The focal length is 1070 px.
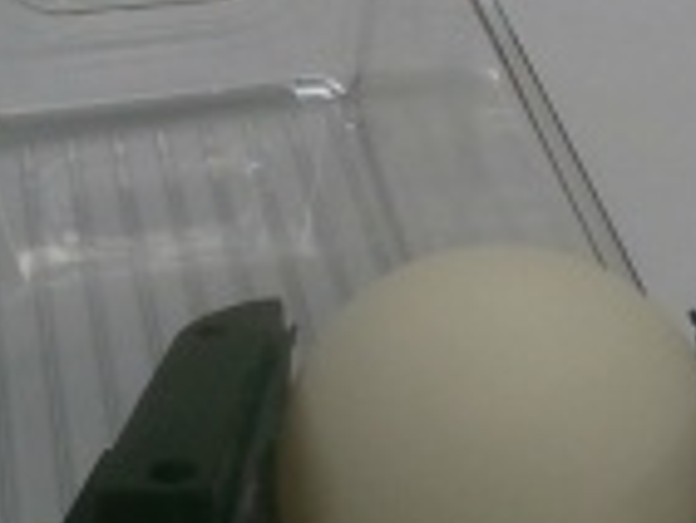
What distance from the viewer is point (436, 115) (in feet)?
0.845

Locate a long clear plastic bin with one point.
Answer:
[160,51]

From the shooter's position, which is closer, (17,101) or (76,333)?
(76,333)

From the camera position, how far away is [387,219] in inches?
9.36

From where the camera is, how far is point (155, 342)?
0.701ft

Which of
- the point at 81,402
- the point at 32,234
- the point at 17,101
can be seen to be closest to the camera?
the point at 81,402

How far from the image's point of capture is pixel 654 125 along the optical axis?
0.262 m

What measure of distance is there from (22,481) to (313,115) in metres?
0.108

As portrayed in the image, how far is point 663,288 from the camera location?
9.10 inches

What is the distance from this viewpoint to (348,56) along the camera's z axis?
10.52 inches

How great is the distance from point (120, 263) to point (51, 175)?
0.096ft

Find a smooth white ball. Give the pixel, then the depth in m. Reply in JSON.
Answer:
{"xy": [501, 461], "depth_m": 0.067}

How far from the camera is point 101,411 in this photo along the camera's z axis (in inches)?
8.03

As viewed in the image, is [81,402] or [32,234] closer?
[81,402]

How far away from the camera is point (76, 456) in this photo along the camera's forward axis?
0.198 meters

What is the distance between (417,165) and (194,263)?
5.7 centimetres

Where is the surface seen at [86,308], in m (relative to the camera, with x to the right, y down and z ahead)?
(-0.053, 0.010, 0.218)

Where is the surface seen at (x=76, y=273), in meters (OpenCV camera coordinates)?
(-0.056, 0.003, 0.222)
